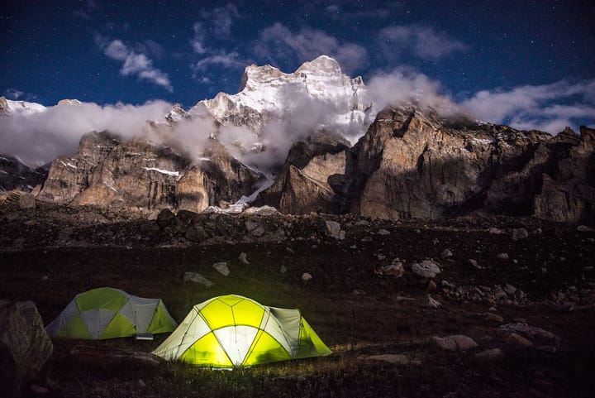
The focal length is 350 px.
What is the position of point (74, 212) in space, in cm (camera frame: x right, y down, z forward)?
(-3472, 206, 5428)

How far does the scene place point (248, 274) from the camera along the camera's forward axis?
3012 cm

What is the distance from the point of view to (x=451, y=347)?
1188cm

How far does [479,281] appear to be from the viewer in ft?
90.3

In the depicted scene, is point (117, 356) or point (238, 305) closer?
point (117, 356)

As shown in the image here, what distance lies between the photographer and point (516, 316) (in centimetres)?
2059

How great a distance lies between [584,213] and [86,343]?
9892 centimetres

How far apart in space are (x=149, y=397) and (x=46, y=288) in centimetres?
2195

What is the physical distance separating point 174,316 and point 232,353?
960cm

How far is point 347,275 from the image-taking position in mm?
29250

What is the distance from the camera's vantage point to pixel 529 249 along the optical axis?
31469mm

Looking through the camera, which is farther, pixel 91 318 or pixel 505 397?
pixel 91 318

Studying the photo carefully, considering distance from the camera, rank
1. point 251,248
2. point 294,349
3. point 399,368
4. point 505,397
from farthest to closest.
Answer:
point 251,248
point 294,349
point 399,368
point 505,397

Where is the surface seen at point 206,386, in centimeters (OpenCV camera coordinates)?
(-243, 498, 925)

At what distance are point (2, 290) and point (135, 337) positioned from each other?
13.5 m

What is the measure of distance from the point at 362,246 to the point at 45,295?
25.6 meters

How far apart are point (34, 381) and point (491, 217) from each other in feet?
198

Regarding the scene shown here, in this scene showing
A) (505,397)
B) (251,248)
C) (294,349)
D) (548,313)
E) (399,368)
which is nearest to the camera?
(505,397)

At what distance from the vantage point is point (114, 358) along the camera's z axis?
10.2 m

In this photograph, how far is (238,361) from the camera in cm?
1223

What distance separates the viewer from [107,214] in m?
59.0

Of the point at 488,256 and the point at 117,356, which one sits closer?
the point at 117,356

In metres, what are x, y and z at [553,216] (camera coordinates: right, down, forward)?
(56.89, 3.86, 77.44)
